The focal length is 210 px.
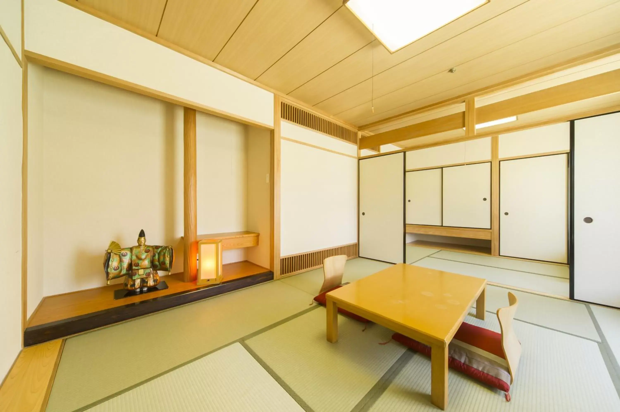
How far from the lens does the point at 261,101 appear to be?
119 inches

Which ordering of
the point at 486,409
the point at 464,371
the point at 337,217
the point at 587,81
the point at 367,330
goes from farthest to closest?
the point at 337,217 → the point at 587,81 → the point at 367,330 → the point at 464,371 → the point at 486,409

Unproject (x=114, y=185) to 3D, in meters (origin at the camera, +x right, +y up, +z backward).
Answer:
(-2.32, 0.24, -2.52)

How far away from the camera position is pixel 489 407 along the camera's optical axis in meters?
1.19

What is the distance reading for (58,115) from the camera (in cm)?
222

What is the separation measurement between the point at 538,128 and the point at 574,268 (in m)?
3.02

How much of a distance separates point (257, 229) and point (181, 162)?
1.46 meters

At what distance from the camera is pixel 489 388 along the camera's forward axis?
1301mm

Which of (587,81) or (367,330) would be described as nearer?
(367,330)

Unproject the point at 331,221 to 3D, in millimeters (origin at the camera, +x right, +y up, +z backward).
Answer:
(408, -297, -4035)

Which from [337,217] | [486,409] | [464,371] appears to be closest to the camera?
[486,409]

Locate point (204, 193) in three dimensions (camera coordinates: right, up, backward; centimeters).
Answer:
(-161, 19, -325)

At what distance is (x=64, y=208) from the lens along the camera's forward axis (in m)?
2.24

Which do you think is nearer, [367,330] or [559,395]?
[559,395]

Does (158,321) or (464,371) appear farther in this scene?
(158,321)

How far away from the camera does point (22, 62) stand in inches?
61.3

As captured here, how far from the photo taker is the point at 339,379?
1368 mm

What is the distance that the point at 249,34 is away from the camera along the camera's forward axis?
2.14 meters

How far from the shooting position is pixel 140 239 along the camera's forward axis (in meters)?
2.38

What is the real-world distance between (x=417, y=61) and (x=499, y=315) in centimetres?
265

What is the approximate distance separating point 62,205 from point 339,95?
3.68 meters

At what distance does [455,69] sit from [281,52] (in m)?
2.15

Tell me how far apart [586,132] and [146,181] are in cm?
531
